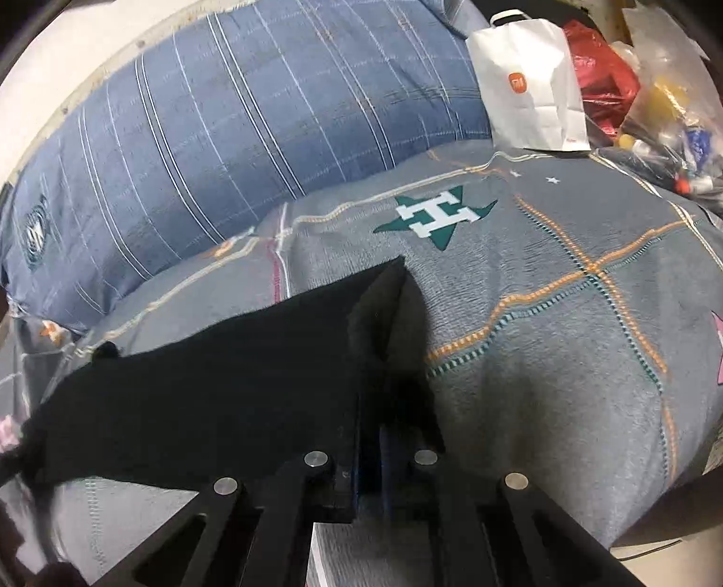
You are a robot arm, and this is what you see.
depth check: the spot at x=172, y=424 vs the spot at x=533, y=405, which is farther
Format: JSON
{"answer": "spot at x=172, y=424"}
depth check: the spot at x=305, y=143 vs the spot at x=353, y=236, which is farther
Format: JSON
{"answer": "spot at x=305, y=143"}
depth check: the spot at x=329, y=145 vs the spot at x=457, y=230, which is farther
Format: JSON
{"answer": "spot at x=329, y=145"}
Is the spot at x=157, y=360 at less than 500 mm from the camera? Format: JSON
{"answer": true}
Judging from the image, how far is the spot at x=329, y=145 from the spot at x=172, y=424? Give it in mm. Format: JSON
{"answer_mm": 421}
